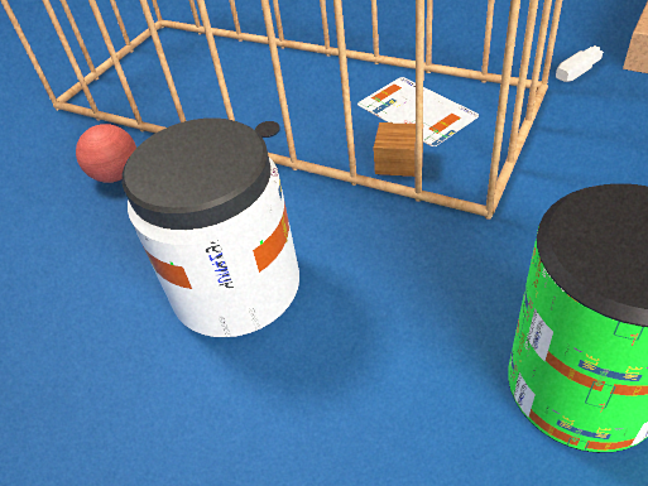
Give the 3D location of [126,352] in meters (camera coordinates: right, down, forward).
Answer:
(-0.115, 0.064, 0.355)

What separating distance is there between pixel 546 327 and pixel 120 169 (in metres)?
0.323

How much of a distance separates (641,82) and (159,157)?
1.280ft

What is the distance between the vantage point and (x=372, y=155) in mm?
454

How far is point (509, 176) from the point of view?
1.363ft

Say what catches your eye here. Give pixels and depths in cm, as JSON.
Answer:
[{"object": "block", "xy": [396, 149], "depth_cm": 41.7}, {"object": "plug", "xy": [577, 63], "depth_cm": 48.5}]

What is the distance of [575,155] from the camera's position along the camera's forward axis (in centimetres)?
43.0

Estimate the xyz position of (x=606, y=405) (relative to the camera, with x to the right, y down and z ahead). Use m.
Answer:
(0.118, 0.068, 0.251)

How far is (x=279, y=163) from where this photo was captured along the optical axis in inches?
17.80

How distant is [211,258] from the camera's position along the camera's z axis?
29.8cm

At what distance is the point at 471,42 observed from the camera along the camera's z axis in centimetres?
55.0

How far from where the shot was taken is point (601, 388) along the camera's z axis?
243mm

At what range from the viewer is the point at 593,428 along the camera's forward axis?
0.267 metres
